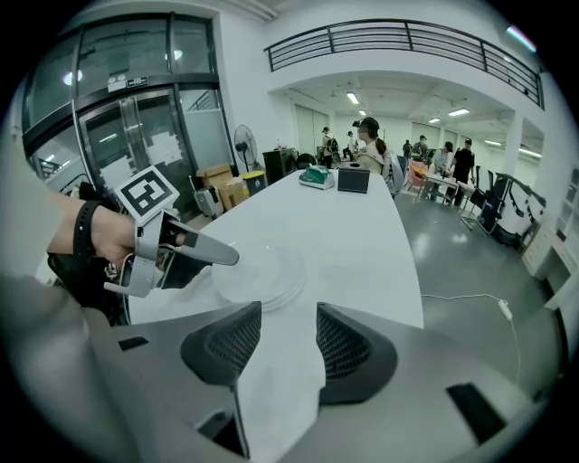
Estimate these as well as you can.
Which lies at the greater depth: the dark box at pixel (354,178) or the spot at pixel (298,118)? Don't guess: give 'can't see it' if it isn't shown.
spot at pixel (298,118)
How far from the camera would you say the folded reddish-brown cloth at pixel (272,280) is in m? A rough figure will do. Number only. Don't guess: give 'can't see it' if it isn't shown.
can't see it
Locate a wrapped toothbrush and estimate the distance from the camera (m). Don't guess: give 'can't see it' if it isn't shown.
can't see it
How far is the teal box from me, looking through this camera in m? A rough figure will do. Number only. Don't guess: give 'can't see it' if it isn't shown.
0.6
